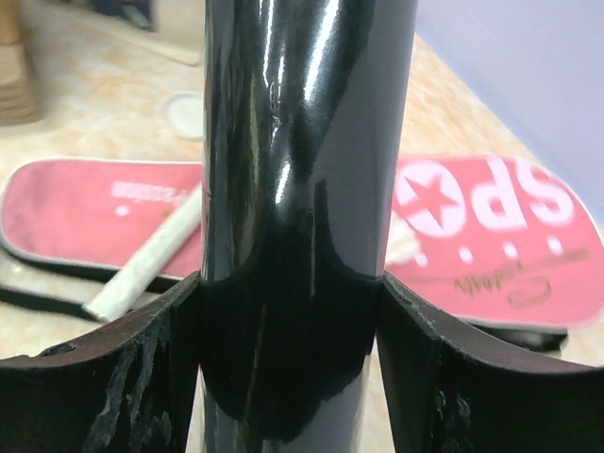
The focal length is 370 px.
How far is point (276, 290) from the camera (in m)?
0.102
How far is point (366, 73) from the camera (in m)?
0.092
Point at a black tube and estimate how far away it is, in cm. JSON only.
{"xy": [307, 75], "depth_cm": 8.8}
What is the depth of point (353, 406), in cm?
12.8
